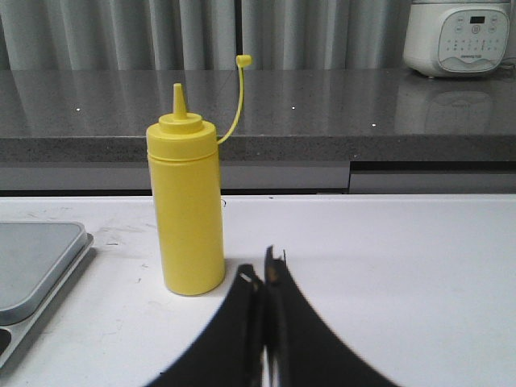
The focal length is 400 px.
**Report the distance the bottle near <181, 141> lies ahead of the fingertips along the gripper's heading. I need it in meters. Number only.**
0.219

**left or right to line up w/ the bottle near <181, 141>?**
left

